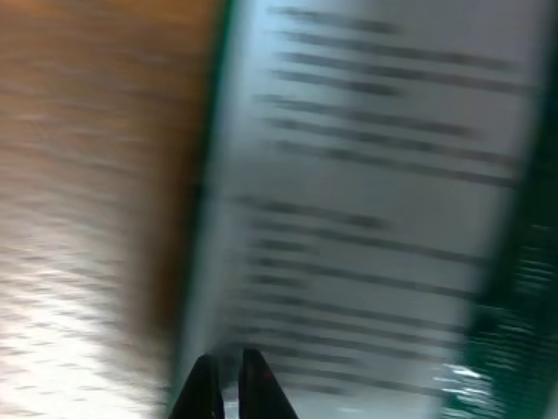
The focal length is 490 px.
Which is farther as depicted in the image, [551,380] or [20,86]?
[551,380]

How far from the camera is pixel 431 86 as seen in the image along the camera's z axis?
0.334 ft

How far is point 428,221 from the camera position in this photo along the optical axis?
0.11 meters

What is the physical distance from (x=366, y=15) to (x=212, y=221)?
0.167ft

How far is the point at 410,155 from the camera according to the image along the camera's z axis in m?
0.10

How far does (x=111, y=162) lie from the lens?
0.10 meters

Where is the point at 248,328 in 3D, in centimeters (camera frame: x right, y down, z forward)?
(-0.7, 2.6, 10.5)

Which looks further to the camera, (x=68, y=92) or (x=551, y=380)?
(x=551, y=380)

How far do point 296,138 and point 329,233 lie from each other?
2.1 cm

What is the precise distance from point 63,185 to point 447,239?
80 millimetres

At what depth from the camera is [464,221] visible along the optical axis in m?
0.11

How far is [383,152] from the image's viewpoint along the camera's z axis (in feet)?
0.34

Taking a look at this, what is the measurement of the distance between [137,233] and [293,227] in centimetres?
3.2

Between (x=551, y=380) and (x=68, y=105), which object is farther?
(x=551, y=380)

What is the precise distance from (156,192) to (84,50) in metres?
0.03

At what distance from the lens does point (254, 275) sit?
10.3cm

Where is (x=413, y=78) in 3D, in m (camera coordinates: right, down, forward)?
(0.026, -0.026, 0.101)

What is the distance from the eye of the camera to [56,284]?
9.8 centimetres

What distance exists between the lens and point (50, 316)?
9.8 cm

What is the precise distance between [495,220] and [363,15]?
5.0cm

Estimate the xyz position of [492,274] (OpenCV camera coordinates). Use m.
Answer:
(0.045, 0.014, 0.109)
